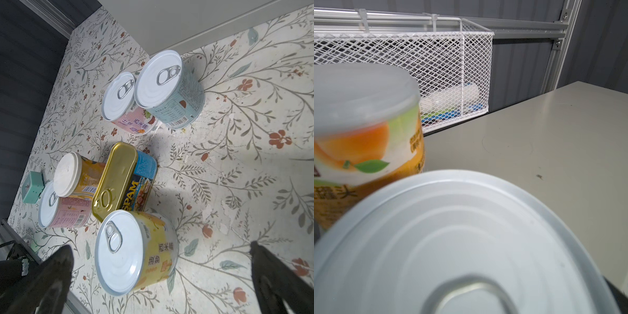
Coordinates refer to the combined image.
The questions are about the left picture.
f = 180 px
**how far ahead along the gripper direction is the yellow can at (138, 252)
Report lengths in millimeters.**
52 mm

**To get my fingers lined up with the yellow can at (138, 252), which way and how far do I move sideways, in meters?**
Left: 0.022 m

